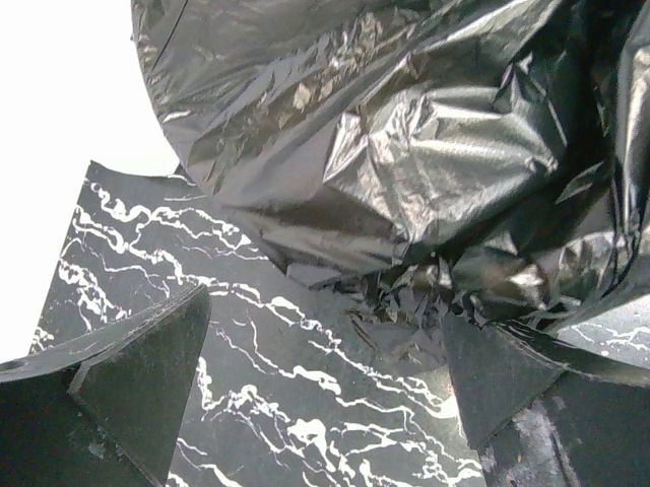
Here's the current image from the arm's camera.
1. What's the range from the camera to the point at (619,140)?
It's roughly 0.093m from the lens.
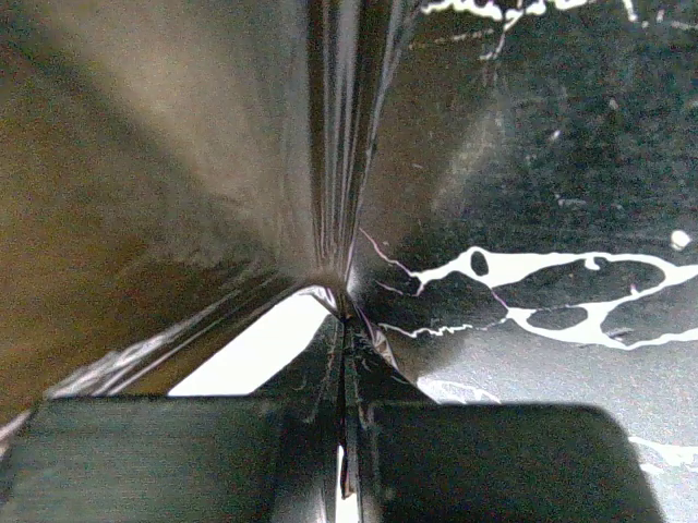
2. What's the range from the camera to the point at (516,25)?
It's roughly 0.061m from the lens.
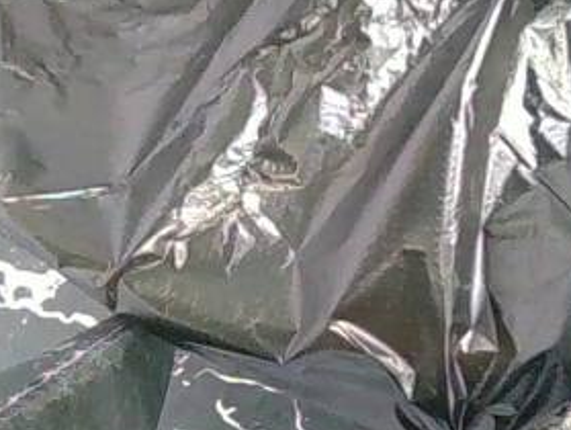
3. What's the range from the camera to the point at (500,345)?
It's roughly 0.101m from the lens.
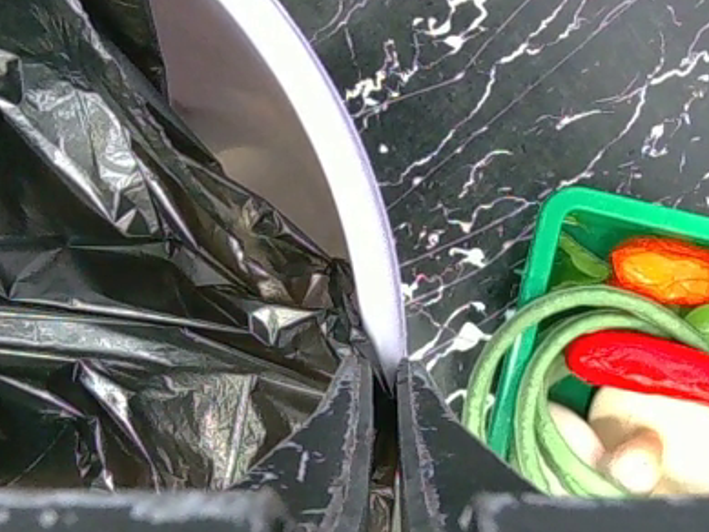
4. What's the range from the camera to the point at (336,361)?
It's roughly 0.163m from the lens.
